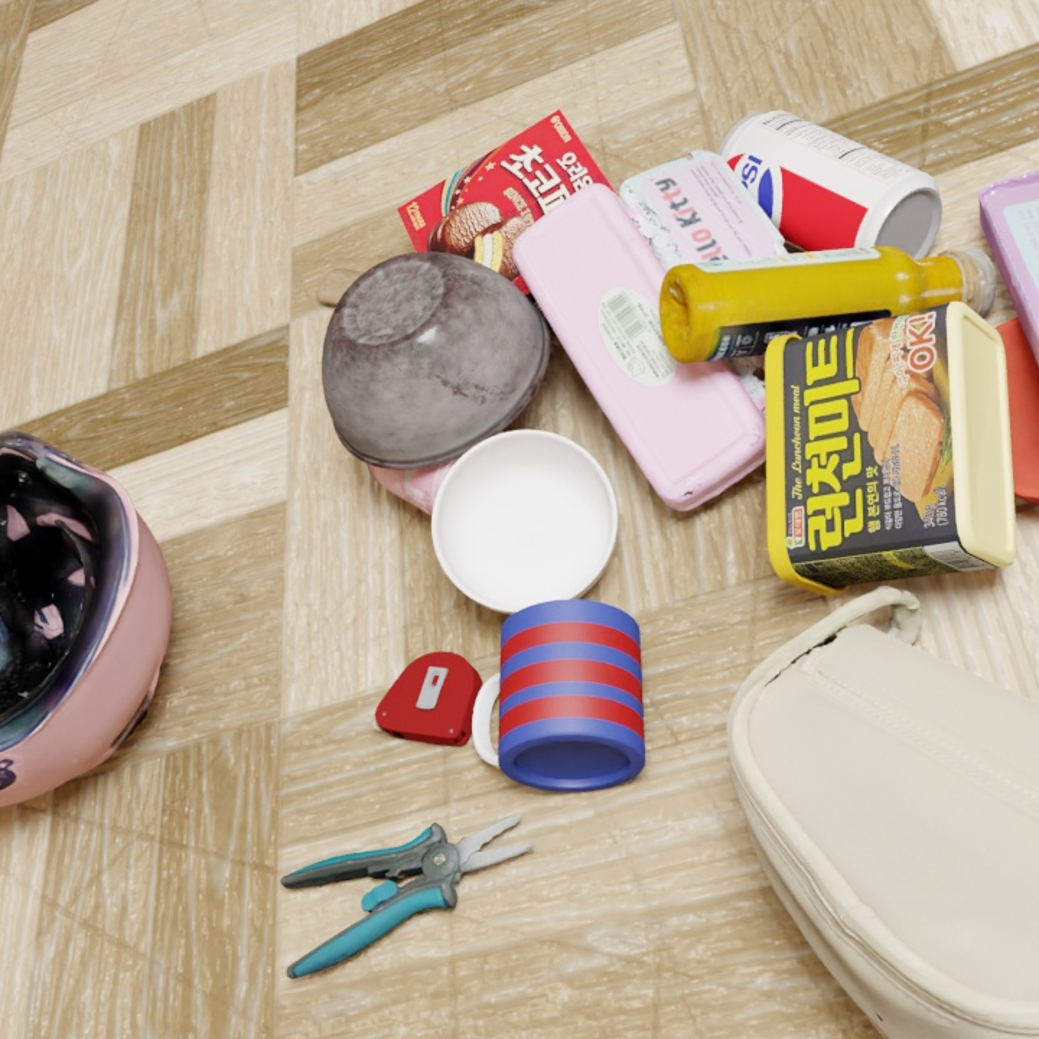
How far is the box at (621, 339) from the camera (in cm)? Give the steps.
Edge pixels: (587, 186), (760, 464)
Physical size ≈ 19.0 cm
Apparent size = √((760 - 587)² + (464 - 186)²) = 327 px
Focal length ≈ 1320 px
Distance = focal length · physical size / apparent size = 1320 · 19.0 / 327 = 76.7 cm
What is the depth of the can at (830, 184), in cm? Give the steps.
Edge pixels: (719, 147), (934, 242)
Physical size ≈ 14.3 cm
Apparent size = √((934 - 719)² + (242 - 147)²) = 235 px
Distance = focal length · physical size / apparent size = 1320 · 14.3 / 235 = 80.3 cm
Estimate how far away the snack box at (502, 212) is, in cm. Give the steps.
Edge pixels: (414, 250), (585, 146)
Physical size ≈ 13.4 cm
Apparent size = √((585 - 414)² + (250 - 146)²) = 200 px
Distance = focal length · physical size / apparent size = 1320 · 13.4 / 200 = 88.4 cm
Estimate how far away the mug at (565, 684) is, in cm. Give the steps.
Edge pixels: (566, 599), (566, 791)
Physical size ≈ 10.2 cm
Apparent size = 791 - 599 = 192 px
Distance = focal length · physical size / apparent size = 1320 · 10.2 / 192 = 70.1 cm
